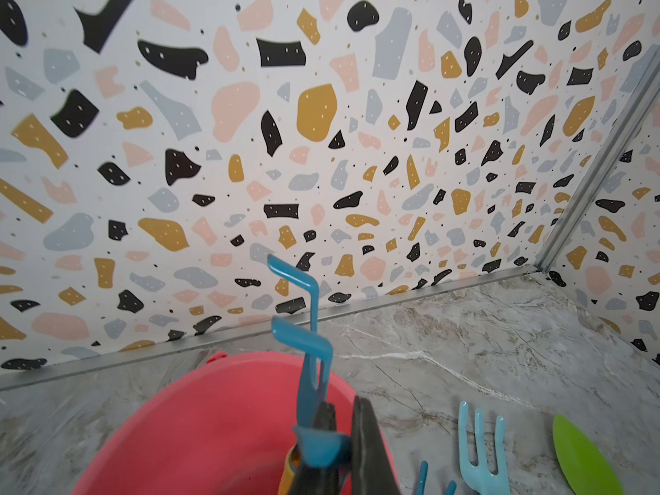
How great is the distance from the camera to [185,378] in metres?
0.24

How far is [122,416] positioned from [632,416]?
0.74 meters

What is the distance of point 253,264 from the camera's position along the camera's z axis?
1.493 ft

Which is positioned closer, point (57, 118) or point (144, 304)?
point (57, 118)

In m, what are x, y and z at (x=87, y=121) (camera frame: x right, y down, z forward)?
(-0.246, -0.121, 0.304)

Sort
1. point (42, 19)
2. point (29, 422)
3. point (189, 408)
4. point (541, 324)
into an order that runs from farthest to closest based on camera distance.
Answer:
point (541, 324)
point (29, 422)
point (42, 19)
point (189, 408)

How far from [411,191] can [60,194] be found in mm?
463

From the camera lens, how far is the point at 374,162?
422mm

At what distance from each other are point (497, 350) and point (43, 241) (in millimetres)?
675

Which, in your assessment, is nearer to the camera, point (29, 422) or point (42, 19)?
point (42, 19)

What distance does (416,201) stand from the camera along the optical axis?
48.5 centimetres

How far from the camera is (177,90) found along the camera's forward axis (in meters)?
0.31

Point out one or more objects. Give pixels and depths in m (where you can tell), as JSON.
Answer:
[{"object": "pink bucket", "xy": [212, 428], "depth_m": 0.253}, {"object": "dark-blue rake", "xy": [309, 368]}]

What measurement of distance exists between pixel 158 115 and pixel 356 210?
0.28 m

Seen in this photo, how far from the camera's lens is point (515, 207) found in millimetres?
571

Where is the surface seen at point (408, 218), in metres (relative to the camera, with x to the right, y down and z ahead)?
(0.144, -0.049, 0.499)

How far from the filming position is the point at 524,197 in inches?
22.17

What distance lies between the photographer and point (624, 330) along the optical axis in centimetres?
55.5
